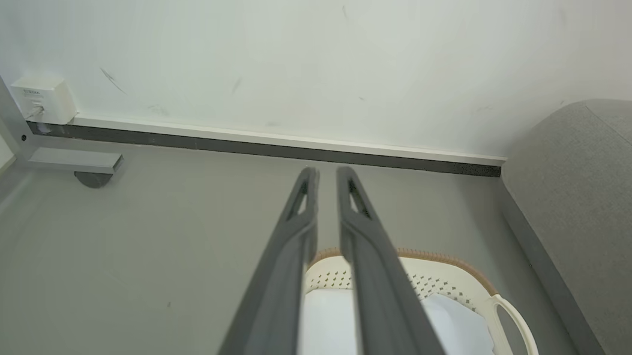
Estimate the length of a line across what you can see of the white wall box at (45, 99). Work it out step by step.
Physical span ≈ 11.0 cm
Edges: (34, 73), (55, 123)
Span in the image = √((55 − 34)² + (123 − 73)²) = 54 px
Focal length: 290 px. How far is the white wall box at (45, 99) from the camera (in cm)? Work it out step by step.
Depth = focal length × physical span / span in the image = 290 × 11.0 / 54 = 59.1 cm
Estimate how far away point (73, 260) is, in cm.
49.5
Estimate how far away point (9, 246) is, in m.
0.491
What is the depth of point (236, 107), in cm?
67.0
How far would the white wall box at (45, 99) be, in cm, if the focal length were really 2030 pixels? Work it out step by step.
Depth = focal length × physical span / span in the image = 2030 × 11.0 / 54 = 413.5 cm
